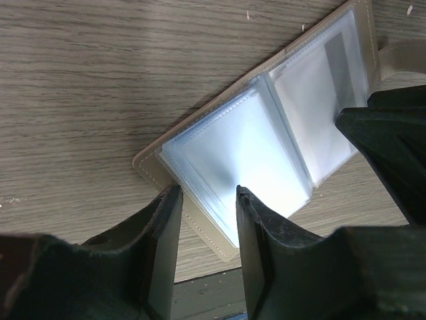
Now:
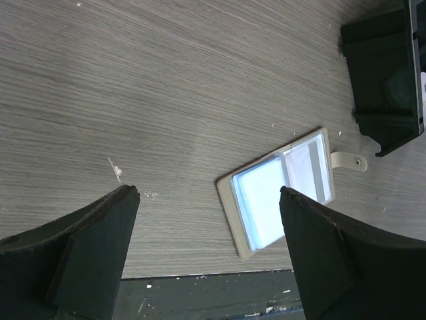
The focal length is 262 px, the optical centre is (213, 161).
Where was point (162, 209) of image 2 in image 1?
[46, 220]
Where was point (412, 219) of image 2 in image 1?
out of view
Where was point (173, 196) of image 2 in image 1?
[57, 196]
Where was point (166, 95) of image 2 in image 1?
out of view
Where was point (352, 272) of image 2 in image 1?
on the gripper
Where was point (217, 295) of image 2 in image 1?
[194, 302]
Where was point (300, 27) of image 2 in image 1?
out of view
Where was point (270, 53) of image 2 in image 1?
out of view
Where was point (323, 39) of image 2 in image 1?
out of view
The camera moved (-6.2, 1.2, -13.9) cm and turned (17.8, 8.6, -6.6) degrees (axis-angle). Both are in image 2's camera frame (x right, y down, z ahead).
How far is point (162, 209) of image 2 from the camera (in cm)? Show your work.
Same point in image 1: (46, 220)
Lens distortion: small
Without the rotation = (46, 220) rotated by (-17.8, -8.6, 6.6) degrees = (-56, 301)
Shift in x = -56 - 162 = -218 px
Pixels from centre = -56 - 213 = -269 px
Depth = (focal length * move right - pixels from centre * move ahead) / shift = (262 * (-6.2) - (-269) * (-13.9)) / (-218) = (-1624.4 - 3739.1) / (-218) = -5363.5 / (-218) = 24.6 cm
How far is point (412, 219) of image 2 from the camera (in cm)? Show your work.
Same point in image 1: out of view, so can't triangulate
Depth by eye ≈ 47.2 cm
